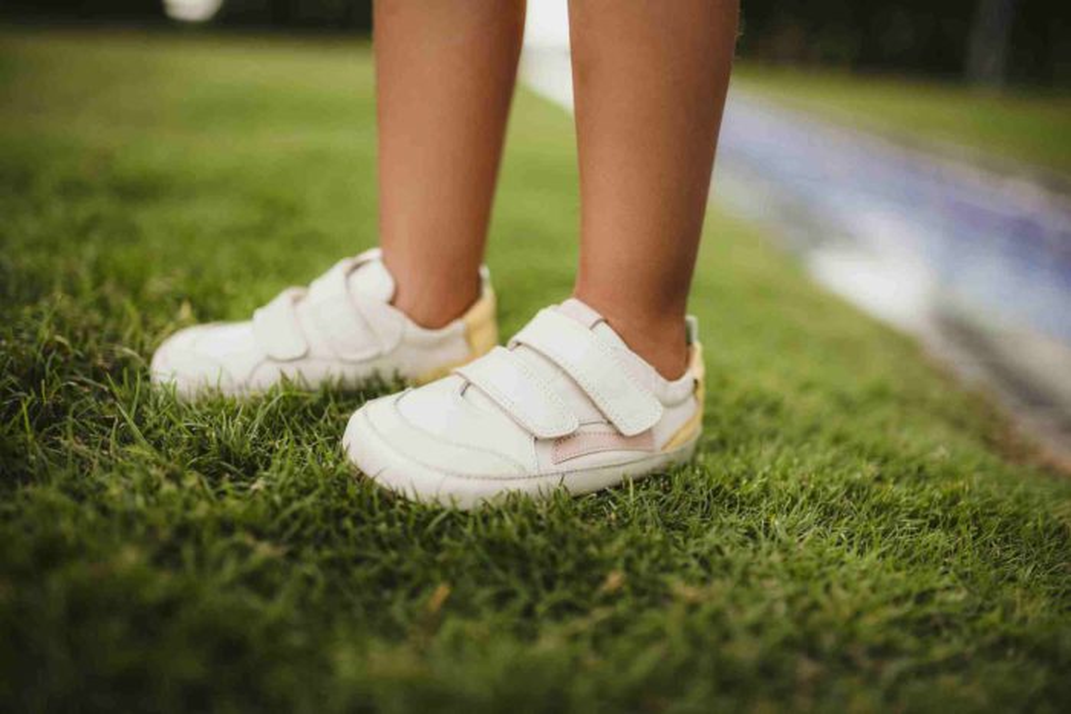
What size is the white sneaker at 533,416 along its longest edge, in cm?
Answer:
I make the white sneaker at 533,416 about 17.2 centimetres.
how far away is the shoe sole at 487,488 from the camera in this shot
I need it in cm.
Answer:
Approximately 43.9 centimetres.
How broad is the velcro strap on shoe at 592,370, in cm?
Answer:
2.5 centimetres wide.
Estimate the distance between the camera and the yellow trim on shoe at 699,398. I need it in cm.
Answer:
51.3 centimetres.
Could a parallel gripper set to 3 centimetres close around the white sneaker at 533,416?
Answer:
No
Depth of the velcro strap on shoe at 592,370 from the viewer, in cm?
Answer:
45.6 centimetres, roughly.
